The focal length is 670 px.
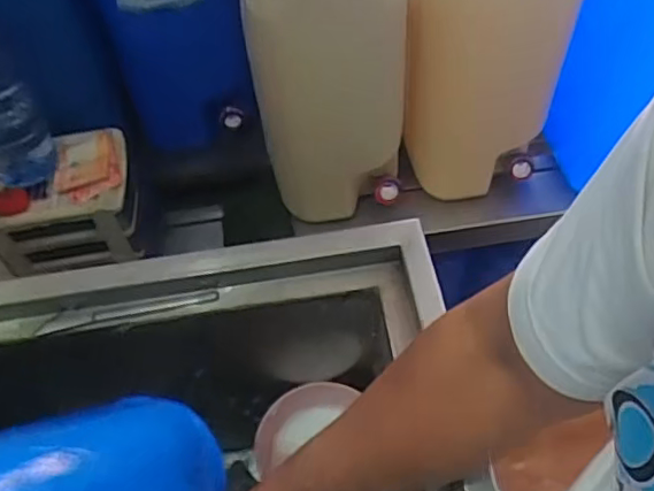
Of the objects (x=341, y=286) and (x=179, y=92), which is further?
(x=179, y=92)

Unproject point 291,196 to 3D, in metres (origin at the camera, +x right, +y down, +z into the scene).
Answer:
(-0.048, -0.067, 0.900)

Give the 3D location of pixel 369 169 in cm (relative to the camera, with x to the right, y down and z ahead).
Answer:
(5.6, -10.0, 87.5)

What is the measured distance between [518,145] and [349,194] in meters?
0.240

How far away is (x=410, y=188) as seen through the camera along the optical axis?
94.8 centimetres

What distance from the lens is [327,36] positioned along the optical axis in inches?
27.29

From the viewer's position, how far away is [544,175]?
974mm

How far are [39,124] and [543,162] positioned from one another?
688 millimetres

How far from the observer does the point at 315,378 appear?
0.778 metres

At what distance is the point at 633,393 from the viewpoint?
270 mm

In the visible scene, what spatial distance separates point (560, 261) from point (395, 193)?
0.577 m

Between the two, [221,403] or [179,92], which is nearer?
[221,403]

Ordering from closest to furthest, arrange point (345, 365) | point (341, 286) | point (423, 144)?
point (341, 286) < point (345, 365) < point (423, 144)

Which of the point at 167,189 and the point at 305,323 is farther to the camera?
the point at 167,189

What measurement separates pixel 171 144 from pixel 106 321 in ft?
1.324

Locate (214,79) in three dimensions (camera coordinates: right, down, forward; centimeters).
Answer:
(-15.3, -22.5, 90.7)

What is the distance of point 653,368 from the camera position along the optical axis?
0.253m

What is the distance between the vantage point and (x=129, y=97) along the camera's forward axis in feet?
2.933

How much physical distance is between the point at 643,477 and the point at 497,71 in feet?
2.025

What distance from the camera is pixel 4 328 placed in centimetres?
61.8

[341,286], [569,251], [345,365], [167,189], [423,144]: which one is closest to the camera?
[569,251]

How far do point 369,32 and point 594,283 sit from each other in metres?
0.477

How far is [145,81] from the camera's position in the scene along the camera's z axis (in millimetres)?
887
